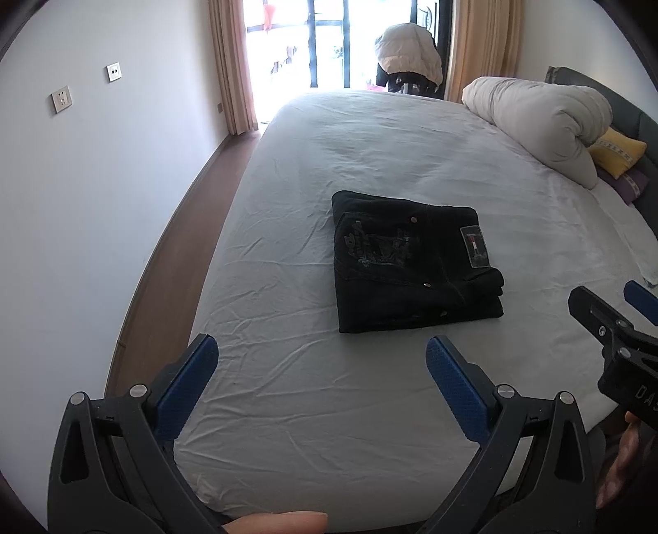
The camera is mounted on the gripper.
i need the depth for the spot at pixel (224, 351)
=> 245 mm
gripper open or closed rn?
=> The grippers in view are open.
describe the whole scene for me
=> It's a bedroom with a large bed covered in a white sheet, and a folded black garment lies on it. A rolled-up white duvet and some pillows are by the headboard on the right. At the far end there are curtains and bright glass doors, with a light-coloured item draped over what looks like a chair.
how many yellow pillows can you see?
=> just one
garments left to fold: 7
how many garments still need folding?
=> 7 garments
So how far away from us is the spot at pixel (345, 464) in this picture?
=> 176 mm
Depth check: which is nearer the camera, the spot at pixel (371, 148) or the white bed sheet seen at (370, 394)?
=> the white bed sheet seen at (370, 394)
